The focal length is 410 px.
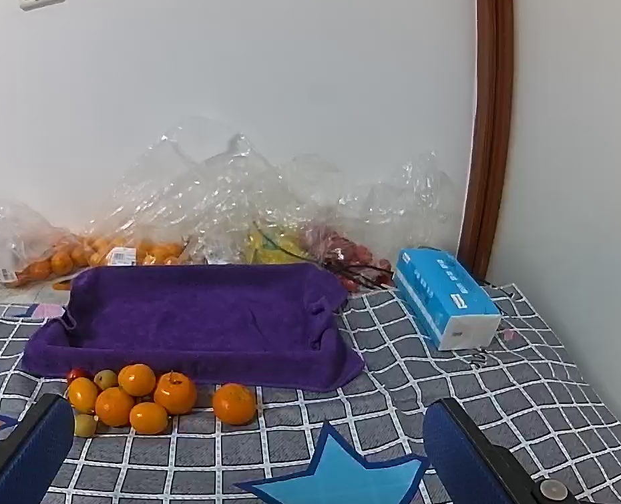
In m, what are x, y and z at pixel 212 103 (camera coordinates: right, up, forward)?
(-0.157, 0.251, 0.644)

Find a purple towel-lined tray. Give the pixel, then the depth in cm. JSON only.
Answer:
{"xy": [195, 321], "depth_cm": 51.2}

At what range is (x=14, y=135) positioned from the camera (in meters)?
0.588

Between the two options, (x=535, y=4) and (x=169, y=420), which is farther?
(x=535, y=4)

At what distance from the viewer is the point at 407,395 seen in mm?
403

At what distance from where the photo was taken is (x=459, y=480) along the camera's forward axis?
0.285 feet

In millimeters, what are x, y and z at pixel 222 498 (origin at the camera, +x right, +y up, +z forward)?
(-65, -196, 280)

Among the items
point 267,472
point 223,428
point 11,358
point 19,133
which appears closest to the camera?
point 267,472

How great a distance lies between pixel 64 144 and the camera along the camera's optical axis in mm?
618

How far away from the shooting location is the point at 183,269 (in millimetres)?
578

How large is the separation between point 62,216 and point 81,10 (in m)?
0.387

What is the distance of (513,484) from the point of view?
0.229 ft

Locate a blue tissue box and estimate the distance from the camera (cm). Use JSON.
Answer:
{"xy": [445, 304], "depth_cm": 47.6}

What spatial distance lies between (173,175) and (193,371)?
0.352m

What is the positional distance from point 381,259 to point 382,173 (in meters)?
0.181

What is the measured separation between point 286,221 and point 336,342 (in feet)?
0.809

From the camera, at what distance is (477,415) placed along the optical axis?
381mm

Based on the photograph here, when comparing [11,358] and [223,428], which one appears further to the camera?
[11,358]

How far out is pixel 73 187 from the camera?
0.653m
